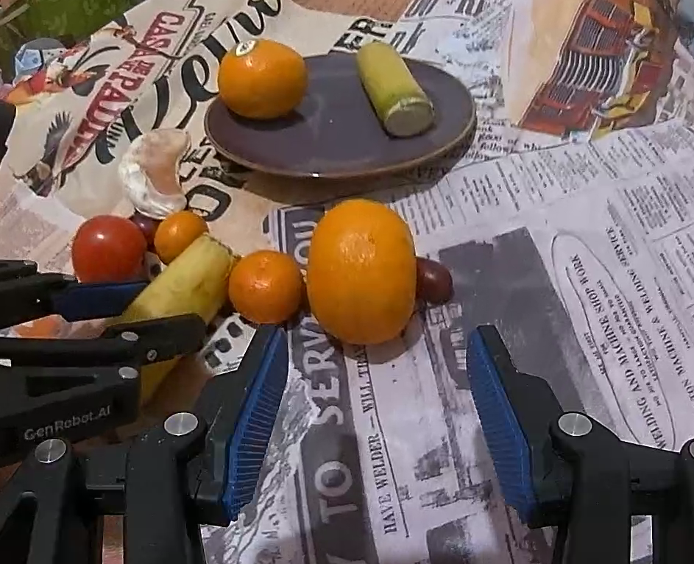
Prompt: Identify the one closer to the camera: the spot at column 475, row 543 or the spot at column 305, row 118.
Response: the spot at column 475, row 543

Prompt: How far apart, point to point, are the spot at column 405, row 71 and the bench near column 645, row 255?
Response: 20.6 centimeters

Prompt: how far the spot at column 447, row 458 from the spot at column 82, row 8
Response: 166.2 centimeters

